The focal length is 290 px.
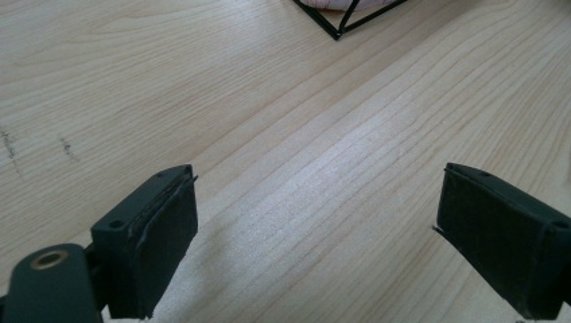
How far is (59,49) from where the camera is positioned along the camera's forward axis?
0.162 meters

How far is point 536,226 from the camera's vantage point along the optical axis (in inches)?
2.46

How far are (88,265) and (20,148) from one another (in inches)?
4.57

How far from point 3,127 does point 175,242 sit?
0.126 metres

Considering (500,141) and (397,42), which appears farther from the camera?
(397,42)

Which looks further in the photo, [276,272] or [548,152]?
[548,152]

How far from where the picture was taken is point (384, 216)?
0.440ft

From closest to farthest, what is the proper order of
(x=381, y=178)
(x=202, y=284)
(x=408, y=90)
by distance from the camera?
1. (x=202, y=284)
2. (x=381, y=178)
3. (x=408, y=90)

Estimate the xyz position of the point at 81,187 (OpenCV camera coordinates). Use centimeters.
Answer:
(-9.2, 1.2, 13.1)

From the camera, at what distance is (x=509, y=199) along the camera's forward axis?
0.231 feet

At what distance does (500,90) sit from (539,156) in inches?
1.71

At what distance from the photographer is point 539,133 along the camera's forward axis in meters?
0.159

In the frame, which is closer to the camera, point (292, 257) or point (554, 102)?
point (292, 257)

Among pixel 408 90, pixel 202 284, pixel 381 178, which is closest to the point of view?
pixel 202 284

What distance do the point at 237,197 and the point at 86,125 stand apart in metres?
0.084

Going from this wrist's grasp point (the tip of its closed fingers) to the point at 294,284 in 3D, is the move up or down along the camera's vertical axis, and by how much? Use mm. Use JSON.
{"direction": "down", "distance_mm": 43}

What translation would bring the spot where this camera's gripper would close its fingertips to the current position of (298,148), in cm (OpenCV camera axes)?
(-0.3, -1.4, 3.2)

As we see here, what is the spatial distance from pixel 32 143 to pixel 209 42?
0.103m

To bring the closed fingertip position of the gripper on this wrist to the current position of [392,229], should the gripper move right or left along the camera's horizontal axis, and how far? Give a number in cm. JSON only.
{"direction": "right", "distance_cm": 3.9}

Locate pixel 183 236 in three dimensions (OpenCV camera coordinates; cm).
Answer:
(-3.1, 2.2, 8.8)

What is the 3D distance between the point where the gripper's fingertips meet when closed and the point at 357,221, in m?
0.036

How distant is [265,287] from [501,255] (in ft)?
0.270

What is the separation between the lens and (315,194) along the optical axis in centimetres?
13.7

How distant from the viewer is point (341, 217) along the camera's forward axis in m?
0.133

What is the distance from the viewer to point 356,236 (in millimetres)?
130

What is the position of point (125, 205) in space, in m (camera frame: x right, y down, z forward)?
(-0.038, 0.010, 0.070)

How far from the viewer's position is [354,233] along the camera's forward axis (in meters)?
0.130
